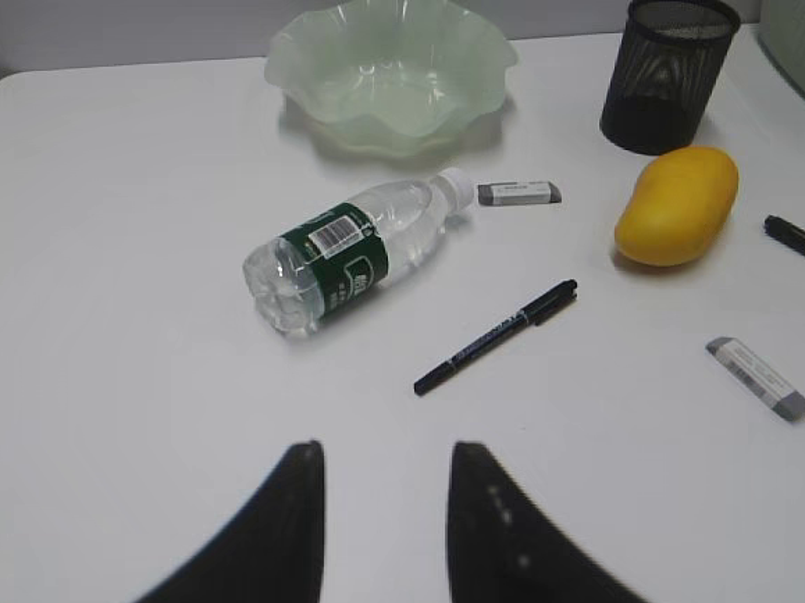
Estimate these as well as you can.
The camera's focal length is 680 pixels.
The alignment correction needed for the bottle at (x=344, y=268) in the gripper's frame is 21 mm to the left and 53 mm down.
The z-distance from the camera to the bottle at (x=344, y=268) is 421 mm.
